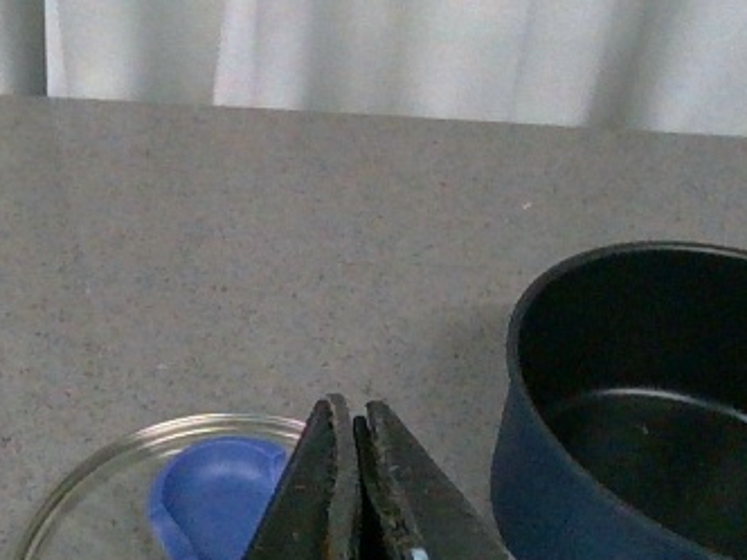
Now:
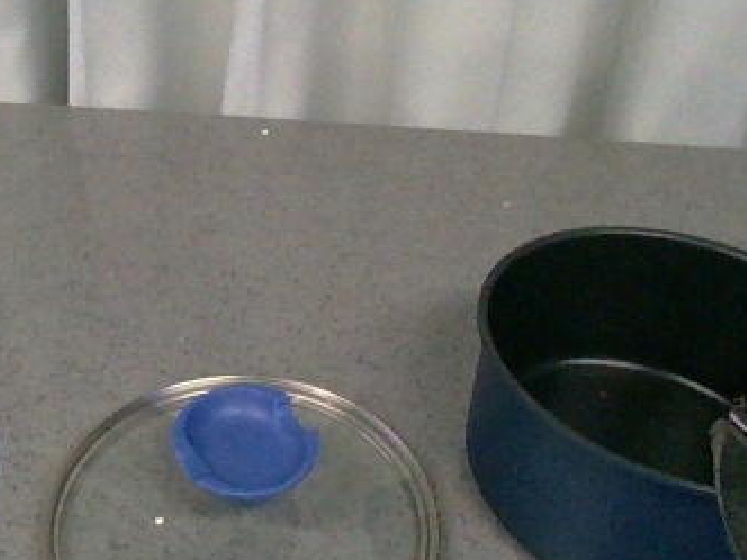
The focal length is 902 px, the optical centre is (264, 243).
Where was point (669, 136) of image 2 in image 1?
[701, 125]
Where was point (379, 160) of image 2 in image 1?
[385, 155]
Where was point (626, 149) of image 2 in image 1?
[656, 140]
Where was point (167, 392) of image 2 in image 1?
[147, 434]
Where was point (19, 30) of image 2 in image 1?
out of view
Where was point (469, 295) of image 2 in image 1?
[488, 313]
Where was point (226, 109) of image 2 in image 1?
[217, 97]
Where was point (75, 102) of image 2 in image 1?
[53, 91]
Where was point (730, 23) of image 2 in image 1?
out of view
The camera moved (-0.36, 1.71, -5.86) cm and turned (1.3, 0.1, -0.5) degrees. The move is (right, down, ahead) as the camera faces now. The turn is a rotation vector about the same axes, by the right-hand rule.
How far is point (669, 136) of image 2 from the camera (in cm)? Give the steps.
Same point in image 1: (701, 125)
Lens distortion: small
Without the rotation = (701, 125) rotated by (-1.3, -0.1, 0.5) degrees = (699, 150)
Parallax in x = 699 - 669 = 30 px
Pixels from centre = 699 - 264 = 435 px
Depth = (focal length * move right - pixels from centre * move ahead) / parallax = (902 * (-0.36) - 435 * (-5.86)) / 30 = (-324.72 - (-2549.1)) / 30 = 2224.38 / 30 = 74.1 cm
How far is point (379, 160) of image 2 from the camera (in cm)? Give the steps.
Same point in image 1: (385, 155)
Lens distortion: small
Without the rotation = (385, 155) rotated by (-1.3, -0.1, 0.5) degrees = (384, 177)
Parallax in y = 177 - 160 = 17 px
Pixels from centre = 177 - 243 = -66 px
Depth = (focal length * move down - pixels from centre * move ahead) / parallax = (902 * 1.71 - (-66) * (-5.86)) / 17 = (1542.42 - 386.76) / 17 = 1155.66 / 17 = 68.0 cm
